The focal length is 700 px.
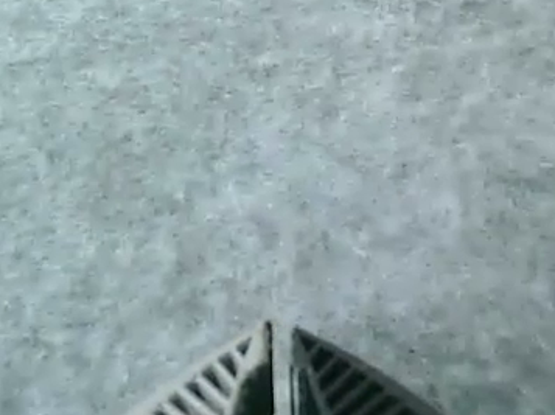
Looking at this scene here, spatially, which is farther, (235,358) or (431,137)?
(431,137)

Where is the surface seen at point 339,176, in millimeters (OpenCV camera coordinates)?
(17, -8, 189)

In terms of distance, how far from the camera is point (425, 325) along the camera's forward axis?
0.17 metres

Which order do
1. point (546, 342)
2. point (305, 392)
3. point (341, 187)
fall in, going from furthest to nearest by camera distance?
point (341, 187) > point (546, 342) > point (305, 392)

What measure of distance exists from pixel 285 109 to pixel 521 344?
9.1 centimetres

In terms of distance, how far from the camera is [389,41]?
0.21 m

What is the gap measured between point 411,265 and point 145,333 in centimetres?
6.8

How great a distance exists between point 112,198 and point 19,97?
0.148 ft

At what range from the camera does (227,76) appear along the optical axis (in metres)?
0.21

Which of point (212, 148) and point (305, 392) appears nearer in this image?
point (305, 392)

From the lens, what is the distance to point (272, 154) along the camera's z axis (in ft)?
0.64

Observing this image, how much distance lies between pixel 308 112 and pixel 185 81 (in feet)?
0.12

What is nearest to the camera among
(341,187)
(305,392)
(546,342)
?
(305,392)

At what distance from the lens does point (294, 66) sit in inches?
8.16

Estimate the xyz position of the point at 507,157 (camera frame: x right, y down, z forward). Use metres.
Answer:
(0.063, -0.014, 0.186)

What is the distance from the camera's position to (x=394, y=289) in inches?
6.82

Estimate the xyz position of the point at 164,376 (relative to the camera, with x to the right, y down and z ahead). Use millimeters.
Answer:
(-27, 41, 171)

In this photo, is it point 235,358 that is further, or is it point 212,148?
point 212,148

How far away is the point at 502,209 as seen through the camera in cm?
18.0

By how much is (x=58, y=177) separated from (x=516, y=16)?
140mm

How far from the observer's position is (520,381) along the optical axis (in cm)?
16.0

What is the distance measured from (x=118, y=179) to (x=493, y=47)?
0.373ft

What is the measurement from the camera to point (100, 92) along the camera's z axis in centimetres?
21.0
